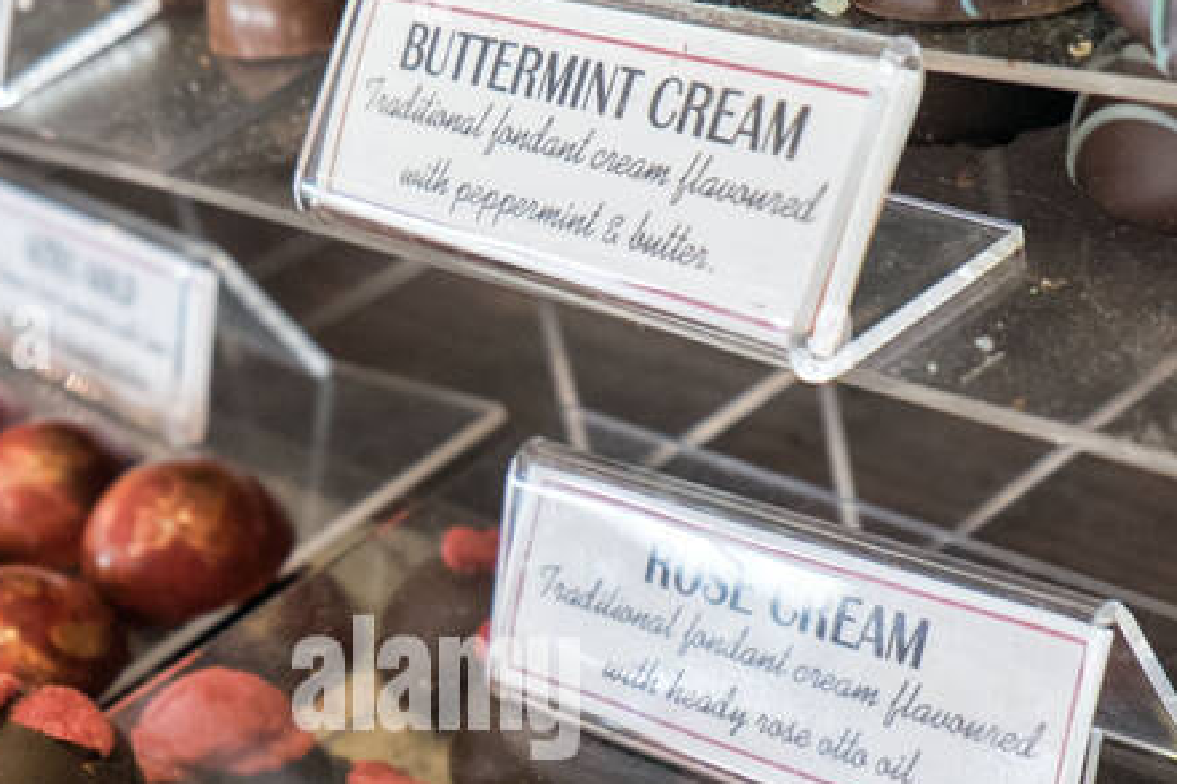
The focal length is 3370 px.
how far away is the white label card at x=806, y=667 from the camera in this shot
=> Looks like 315 millimeters.
